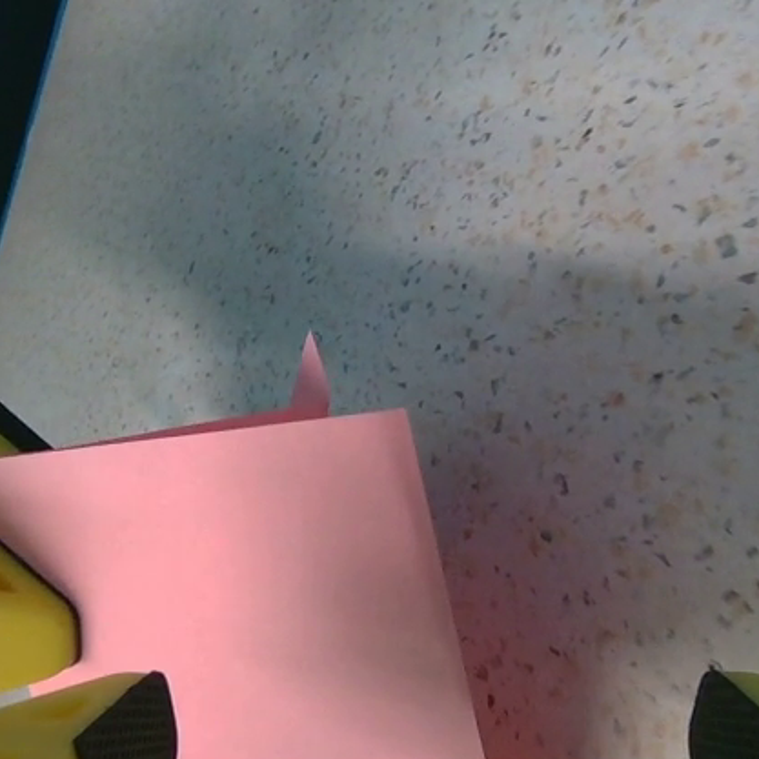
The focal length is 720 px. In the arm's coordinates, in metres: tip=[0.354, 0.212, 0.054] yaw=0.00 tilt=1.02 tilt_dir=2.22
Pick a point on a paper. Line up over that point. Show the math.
Paper: pixel (255, 563)
Where the gripper would land: (616, 692)
Error right in the picture ≈ -0.027 m
Error up in the picture ≈ 0.020 m
Picture right, in the arm's axes = (cos(yaw), sin(yaw)) = (cos(0.00), sin(0.00)) = (1.000, 0.000)
Picture up, in the arm's axes = (-sin(yaw), cos(yaw)) = (0.000, 1.000)
Move = error right × picture right + error up × picture up = -0.027 × (1.000, 0.000) + 0.020 × (0.000, 1.000) = (-0.027, 0.020) m
Goal = tip + move = (0.354, 0.212) + (-0.027, 0.020) = (0.327, 0.232) m
Length of the move = √((-0.027)² + 0.020²) = 0.034 m
Lined up before the move (within 0.02 m)? 0.034 ≥ 0.02, so no
